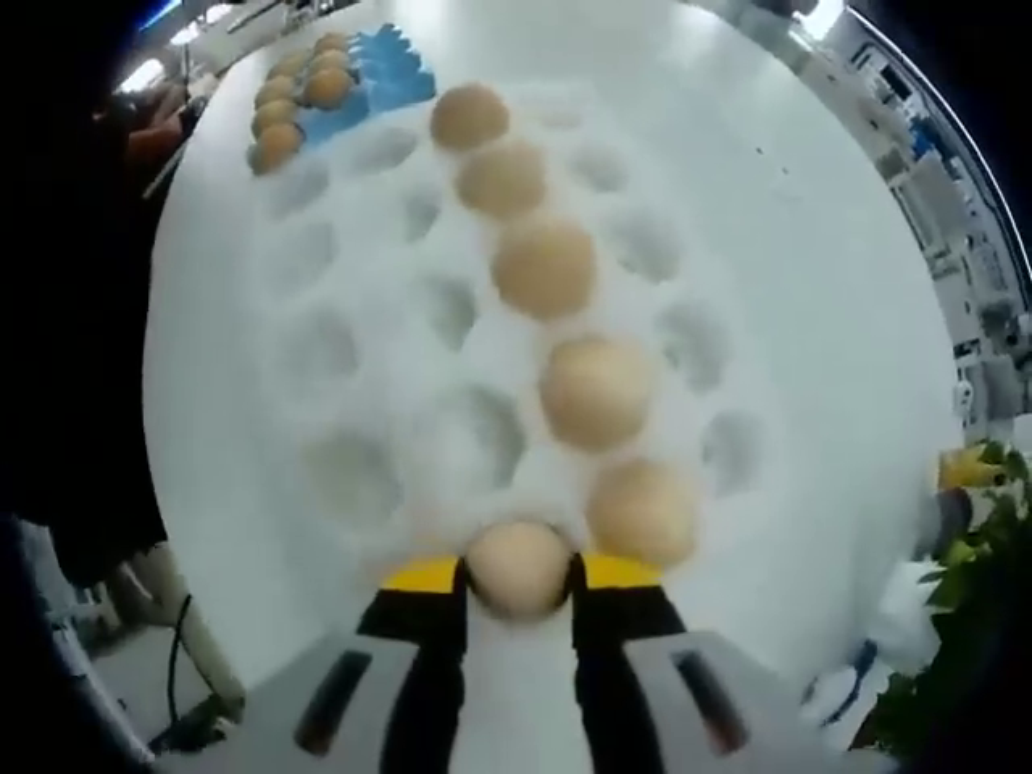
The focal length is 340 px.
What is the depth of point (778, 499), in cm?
15.2
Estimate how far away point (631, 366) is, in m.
0.117
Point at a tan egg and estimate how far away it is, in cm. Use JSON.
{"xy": [639, 503], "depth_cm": 11.4}
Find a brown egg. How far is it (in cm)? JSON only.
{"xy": [597, 391], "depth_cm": 11.4}
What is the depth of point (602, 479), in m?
0.122
